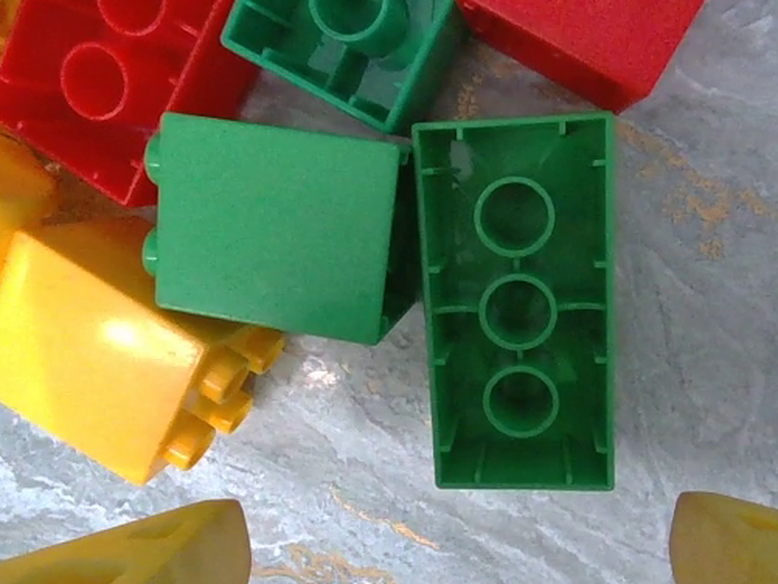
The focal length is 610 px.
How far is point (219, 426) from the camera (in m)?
0.120
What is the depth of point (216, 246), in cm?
9.6
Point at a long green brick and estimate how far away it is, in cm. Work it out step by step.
Position in the image: (517, 305)
Edge pixels: (424, 306), (613, 301)
Size in the image = √((613 - 424)² + (306 - 301)²) = 189 px
Real size ≈ 3.1 cm
Distance = focal length × real size / size in the image = 610 × 3.1 / 189 = 10.0 cm
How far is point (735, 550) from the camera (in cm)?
7.4
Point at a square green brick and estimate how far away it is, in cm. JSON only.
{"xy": [274, 222], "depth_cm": 9.4}
